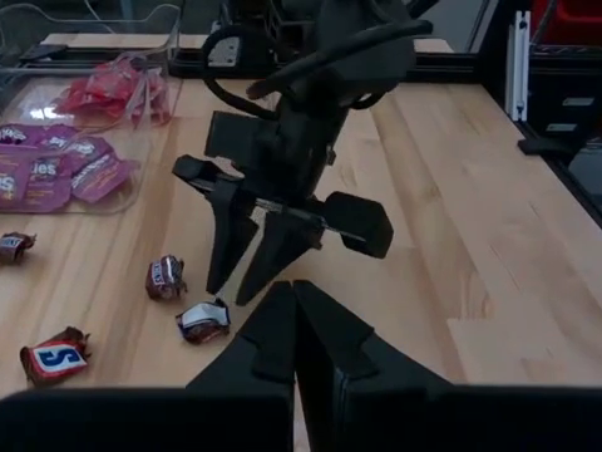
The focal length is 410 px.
whats closer to the camera the purple packet near (102,176) or the small candy near (52,359)
A. the purple packet B. the small candy
Answer: B.
how wide would u say the purple packet near (102,176) is
A. 12.4 cm B. 6.3 cm
Answer: B.
How wide is the small candy near (52,359), for grasping purposes?
A. 1.2 cm B. 3.0 cm C. 4.8 cm D. 1.9 cm
Answer: B.
